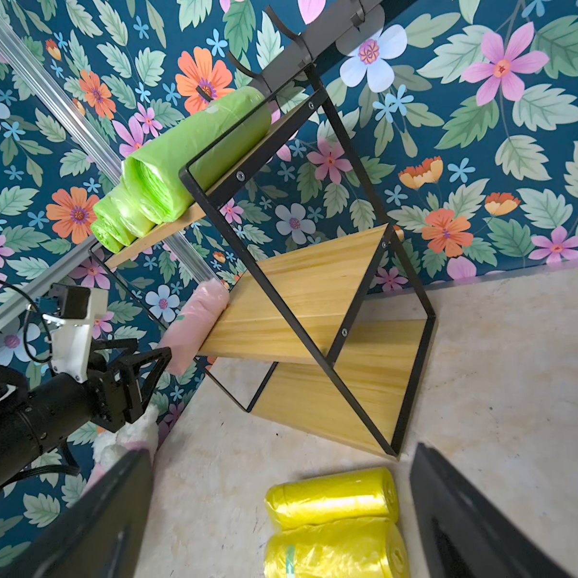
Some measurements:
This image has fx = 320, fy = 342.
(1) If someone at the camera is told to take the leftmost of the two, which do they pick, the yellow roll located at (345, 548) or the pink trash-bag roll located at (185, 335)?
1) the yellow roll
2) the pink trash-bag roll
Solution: 2)
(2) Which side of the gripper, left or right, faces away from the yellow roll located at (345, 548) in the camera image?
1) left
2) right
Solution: 1)
